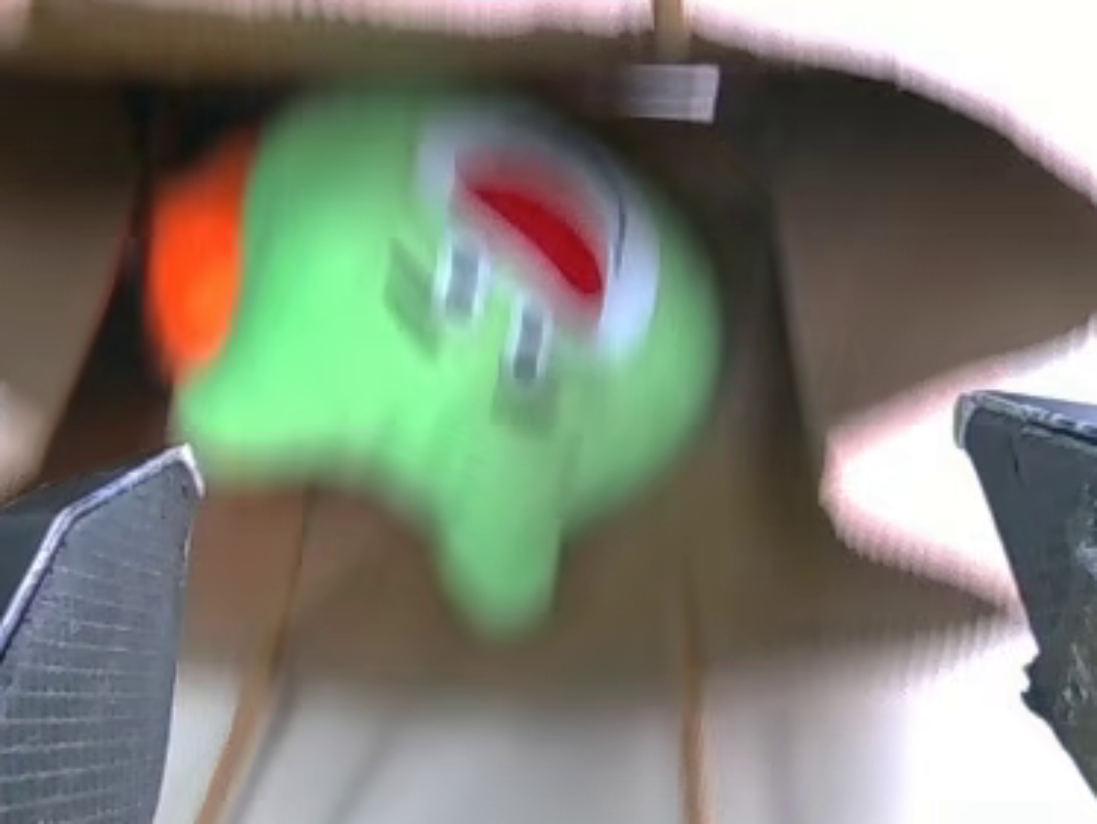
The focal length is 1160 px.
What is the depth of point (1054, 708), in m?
0.089
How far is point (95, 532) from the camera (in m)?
0.082
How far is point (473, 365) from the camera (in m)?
0.175
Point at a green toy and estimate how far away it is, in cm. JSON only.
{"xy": [420, 297], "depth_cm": 17.2}
